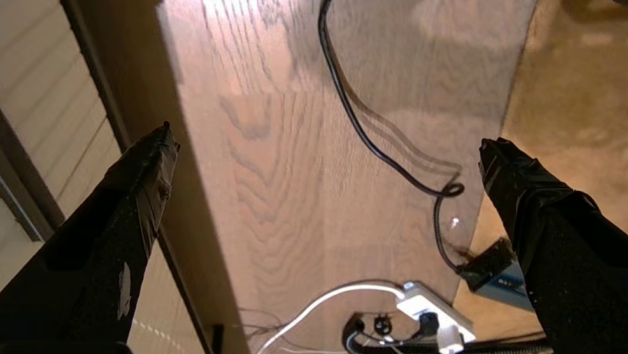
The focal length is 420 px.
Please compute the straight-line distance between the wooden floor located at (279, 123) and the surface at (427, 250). ~352 mm
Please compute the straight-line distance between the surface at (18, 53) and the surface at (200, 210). ~382 mm
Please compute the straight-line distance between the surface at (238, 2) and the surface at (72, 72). ~185 mm
